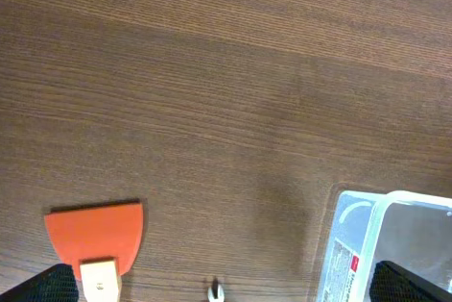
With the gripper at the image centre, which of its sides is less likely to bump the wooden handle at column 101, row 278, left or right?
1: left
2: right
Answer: 2
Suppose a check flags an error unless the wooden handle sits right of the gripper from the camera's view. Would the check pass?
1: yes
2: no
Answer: 2
